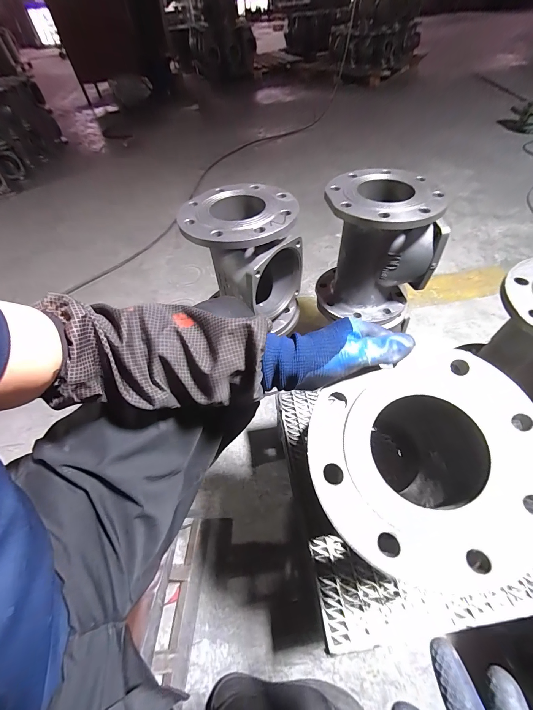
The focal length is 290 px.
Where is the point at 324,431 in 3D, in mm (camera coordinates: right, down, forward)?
(57, 76, 284)

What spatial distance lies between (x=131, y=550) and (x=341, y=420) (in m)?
0.277

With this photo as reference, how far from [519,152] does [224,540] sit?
259.4 centimetres

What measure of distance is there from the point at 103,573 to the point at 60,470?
0.117 m

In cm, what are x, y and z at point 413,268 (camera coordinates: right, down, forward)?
(28.9, -17.1, 56.9)

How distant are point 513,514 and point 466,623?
0.894ft

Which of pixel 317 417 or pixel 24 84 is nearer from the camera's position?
pixel 317 417

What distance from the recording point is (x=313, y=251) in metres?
1.258

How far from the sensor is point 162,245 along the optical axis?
1.373 metres

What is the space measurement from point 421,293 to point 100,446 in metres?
1.113

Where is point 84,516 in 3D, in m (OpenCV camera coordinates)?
(-0.196, 0.174, 0.310)

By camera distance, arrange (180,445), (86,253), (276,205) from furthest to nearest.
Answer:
1. (86,253)
2. (276,205)
3. (180,445)

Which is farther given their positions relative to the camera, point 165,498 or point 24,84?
point 24,84

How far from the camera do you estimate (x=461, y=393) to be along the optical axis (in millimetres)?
277

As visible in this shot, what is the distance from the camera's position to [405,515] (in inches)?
9.77

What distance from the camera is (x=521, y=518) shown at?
0.240m

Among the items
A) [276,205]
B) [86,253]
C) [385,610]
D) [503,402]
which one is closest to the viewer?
[503,402]

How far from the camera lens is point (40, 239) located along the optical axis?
137.3 centimetres

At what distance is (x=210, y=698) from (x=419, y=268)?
844 millimetres

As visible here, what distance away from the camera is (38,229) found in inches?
55.92

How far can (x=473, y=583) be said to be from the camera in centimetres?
40.8

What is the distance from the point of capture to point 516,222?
1294 millimetres

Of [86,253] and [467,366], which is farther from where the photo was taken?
[86,253]
